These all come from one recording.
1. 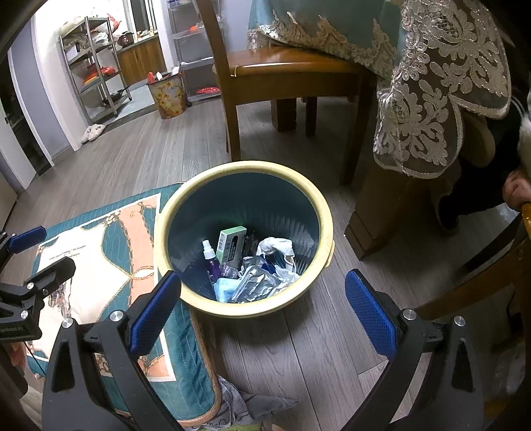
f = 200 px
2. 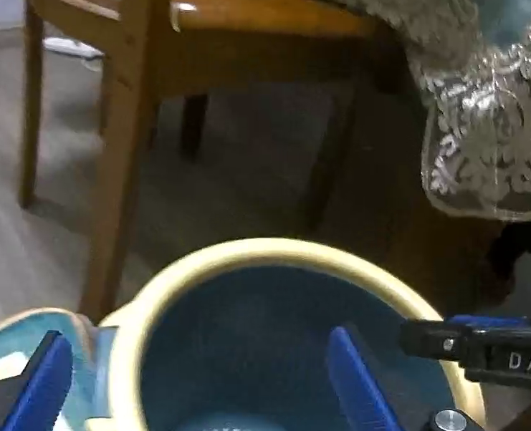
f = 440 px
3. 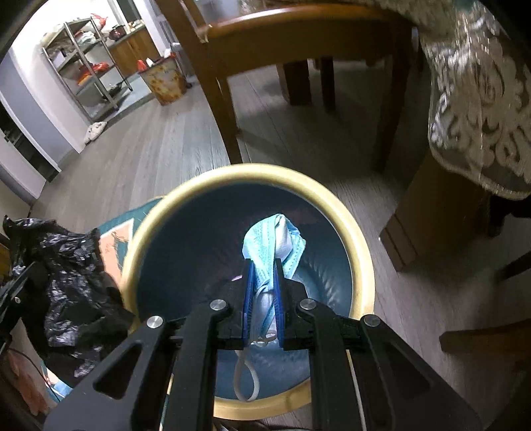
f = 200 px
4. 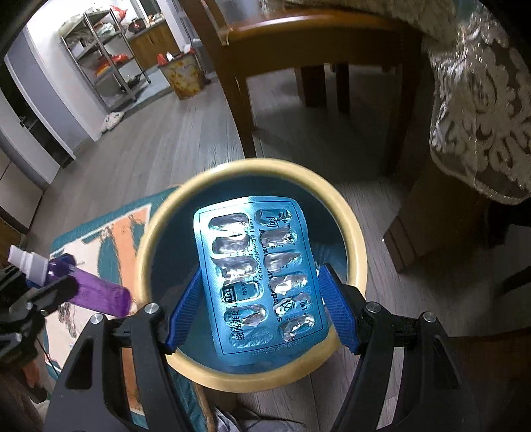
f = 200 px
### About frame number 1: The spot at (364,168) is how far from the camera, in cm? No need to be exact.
72cm, roughly.

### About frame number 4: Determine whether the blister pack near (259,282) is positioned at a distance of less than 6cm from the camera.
No

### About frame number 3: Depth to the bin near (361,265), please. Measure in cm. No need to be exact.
Roughly 15cm.

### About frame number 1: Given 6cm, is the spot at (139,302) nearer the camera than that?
No

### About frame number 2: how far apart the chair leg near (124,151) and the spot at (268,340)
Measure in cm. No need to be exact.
Roughly 22cm.

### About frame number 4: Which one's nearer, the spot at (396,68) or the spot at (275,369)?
The spot at (275,369).

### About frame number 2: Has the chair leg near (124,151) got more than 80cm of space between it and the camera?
No

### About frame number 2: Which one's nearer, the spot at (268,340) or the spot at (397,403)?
That's the spot at (397,403).

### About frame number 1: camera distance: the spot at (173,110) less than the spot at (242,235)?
No

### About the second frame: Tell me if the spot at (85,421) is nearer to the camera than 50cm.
Yes

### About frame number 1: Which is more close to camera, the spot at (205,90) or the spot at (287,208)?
The spot at (287,208) is nearer.

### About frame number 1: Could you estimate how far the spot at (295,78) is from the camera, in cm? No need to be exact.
The spot at (295,78) sits about 35cm away.

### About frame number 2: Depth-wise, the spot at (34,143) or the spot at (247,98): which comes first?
The spot at (34,143), it seems.

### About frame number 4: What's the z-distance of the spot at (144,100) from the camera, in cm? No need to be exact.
Estimated at 142cm.

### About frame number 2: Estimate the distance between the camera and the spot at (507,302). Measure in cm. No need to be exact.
It's about 81cm away.

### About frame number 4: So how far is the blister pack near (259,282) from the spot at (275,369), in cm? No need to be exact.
Estimated: 11cm.

